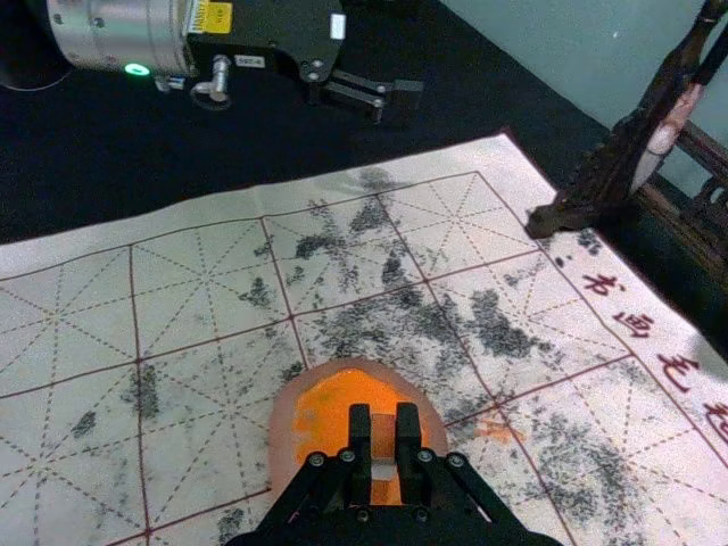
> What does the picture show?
A gripper is over a round dish of orange color on a gridded calligraphy practice sheet with dark smudges, with another robot arm and a dark wooden stand nearby.
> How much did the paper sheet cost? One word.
Unknown
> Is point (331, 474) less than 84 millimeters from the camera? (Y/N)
N
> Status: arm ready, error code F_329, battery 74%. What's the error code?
F_329
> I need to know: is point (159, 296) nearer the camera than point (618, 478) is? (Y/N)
N
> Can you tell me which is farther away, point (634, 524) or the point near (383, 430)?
point (634, 524)
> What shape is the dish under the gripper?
Round
